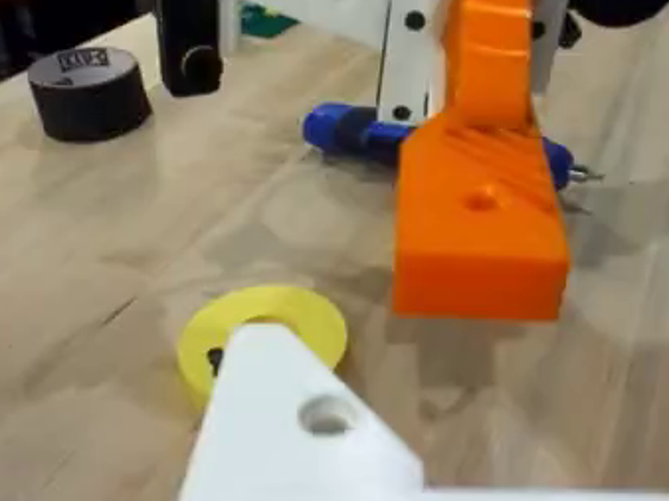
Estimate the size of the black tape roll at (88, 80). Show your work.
Actual span ≈ 8.2 cm
Edges: (39, 108), (141, 78)
Apparent span = √((141 − 39)² + (108 − 78)²) = 106 px
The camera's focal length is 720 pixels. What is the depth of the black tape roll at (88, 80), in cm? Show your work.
Distance from the camera = focal length × actual span ÷ apparent span = 720 × 8.2 ÷ 106 = 55.7 cm
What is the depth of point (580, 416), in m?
0.366
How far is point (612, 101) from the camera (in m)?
0.666
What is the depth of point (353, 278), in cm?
45.3
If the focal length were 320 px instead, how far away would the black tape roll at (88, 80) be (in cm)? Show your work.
Distance from the camera = focal length × actual span ÷ apparent span = 320 × 8.2 ÷ 106 = 24.8 cm
